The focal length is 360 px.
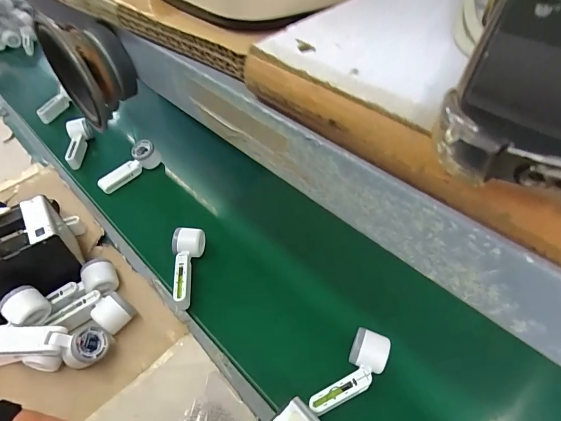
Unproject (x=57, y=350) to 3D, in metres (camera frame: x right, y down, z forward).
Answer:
(-0.355, 0.222, 0.567)

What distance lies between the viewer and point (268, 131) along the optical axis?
133 millimetres

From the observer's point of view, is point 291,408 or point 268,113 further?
point 291,408

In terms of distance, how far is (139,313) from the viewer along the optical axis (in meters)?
0.68

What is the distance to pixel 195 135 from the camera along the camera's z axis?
1.10 m

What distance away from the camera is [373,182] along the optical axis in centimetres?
10.9

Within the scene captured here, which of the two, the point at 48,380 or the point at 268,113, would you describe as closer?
the point at 268,113

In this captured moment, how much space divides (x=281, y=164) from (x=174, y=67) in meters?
0.07

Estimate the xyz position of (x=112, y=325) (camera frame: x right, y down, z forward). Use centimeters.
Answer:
(-30.1, 20.5, 63.8)

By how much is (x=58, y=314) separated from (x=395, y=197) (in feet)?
2.39

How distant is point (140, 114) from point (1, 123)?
486 mm

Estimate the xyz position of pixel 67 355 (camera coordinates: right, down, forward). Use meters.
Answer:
(-0.348, 0.237, 0.582)

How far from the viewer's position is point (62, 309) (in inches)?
25.90

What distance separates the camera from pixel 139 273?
734 millimetres

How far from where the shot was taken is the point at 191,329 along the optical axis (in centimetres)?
64.1

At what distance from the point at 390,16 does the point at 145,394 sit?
0.63 metres

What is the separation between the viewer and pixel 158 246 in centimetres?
87.7

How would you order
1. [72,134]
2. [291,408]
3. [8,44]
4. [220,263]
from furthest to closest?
[8,44] → [72,134] → [220,263] → [291,408]

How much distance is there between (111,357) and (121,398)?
0.275 ft

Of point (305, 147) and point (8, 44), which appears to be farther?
point (8, 44)

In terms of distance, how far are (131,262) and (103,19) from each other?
2.169 ft

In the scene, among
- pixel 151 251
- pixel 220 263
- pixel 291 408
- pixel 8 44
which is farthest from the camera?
pixel 8 44

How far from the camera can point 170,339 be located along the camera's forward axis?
2.067 feet
